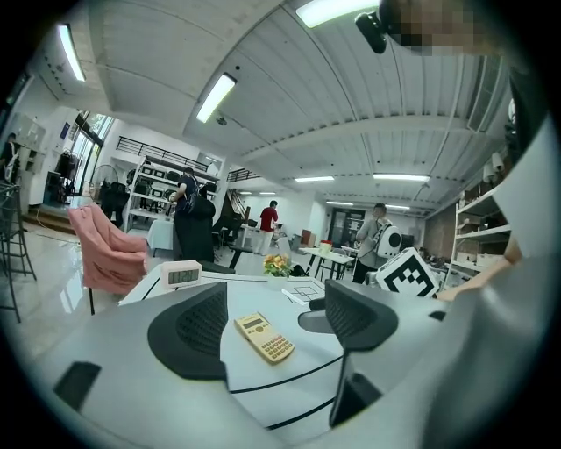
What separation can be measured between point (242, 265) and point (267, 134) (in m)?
2.95

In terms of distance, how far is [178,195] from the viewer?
5.164ft

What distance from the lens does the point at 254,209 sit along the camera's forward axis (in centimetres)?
558.8

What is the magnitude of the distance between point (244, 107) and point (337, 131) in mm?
1669

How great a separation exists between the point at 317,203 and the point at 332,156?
2.17 m

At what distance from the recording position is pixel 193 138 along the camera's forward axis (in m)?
2.84

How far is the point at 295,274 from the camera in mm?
1452

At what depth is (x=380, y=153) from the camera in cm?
222.1

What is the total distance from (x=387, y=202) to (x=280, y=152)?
438.7cm

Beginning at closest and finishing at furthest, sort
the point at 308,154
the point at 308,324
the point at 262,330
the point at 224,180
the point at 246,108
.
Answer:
the point at 308,324 → the point at 262,330 → the point at 246,108 → the point at 308,154 → the point at 224,180

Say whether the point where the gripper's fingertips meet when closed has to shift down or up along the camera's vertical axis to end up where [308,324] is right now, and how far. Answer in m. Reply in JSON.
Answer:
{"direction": "down", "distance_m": 0.088}

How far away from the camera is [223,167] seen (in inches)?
140.34

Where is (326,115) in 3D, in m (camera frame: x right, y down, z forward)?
(0.776, -1.729, 1.751)

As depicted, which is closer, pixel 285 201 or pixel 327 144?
pixel 327 144

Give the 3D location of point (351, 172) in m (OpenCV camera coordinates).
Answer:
(2.099, -1.406, 3.402)

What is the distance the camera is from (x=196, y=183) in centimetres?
178.6

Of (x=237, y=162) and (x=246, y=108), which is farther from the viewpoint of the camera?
(x=237, y=162)

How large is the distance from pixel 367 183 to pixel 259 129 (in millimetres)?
3558

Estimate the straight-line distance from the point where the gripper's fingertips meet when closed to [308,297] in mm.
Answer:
495

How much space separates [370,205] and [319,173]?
2.46m

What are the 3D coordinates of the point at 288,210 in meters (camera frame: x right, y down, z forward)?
(0.382, -0.397, 5.102)

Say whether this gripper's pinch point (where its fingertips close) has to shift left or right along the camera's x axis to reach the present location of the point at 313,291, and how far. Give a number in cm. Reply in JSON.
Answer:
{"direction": "right", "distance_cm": 15.3}

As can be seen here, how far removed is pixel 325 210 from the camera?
5121mm

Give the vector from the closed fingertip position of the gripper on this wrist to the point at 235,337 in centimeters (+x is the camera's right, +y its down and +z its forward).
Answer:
(-11.1, 22.1, 13.5)

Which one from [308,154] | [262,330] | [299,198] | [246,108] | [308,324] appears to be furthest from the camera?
[299,198]

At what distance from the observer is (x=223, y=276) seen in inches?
20.81

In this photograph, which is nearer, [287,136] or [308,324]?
[308,324]
